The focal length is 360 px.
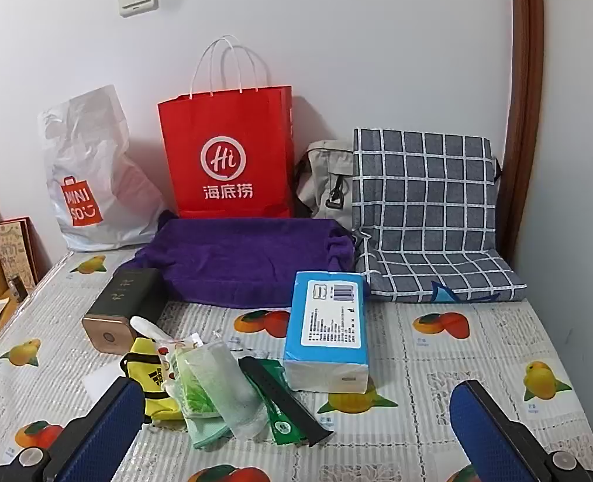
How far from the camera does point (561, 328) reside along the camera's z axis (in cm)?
54.3

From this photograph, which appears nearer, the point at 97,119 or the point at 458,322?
the point at 458,322

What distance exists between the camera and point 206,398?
323 mm

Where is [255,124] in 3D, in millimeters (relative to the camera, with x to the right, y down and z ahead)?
(-71, -205, 609)

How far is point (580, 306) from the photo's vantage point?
0.488 m

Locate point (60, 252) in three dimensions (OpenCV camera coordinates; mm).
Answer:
(-702, 18, 909)

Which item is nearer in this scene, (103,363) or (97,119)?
(103,363)

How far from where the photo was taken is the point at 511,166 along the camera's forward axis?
692 mm

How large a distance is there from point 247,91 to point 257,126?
6.5cm

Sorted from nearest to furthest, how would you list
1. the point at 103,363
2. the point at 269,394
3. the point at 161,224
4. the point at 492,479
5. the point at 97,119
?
the point at 492,479 → the point at 269,394 → the point at 103,363 → the point at 97,119 → the point at 161,224

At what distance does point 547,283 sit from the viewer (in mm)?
609

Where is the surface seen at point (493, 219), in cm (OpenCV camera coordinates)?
(36.1, -4.7, 59.3)

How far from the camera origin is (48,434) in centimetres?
31.0

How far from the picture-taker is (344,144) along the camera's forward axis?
2.063ft

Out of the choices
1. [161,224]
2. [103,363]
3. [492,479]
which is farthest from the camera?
[161,224]

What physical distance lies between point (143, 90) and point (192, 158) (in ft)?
0.773

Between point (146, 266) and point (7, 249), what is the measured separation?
699 millimetres

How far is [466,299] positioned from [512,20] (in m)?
0.616

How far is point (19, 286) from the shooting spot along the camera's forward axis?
75.8 cm

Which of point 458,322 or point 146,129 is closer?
point 458,322

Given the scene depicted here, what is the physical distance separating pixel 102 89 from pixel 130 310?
0.392m

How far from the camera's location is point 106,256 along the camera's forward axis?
0.658 metres

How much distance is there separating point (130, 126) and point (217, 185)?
289mm
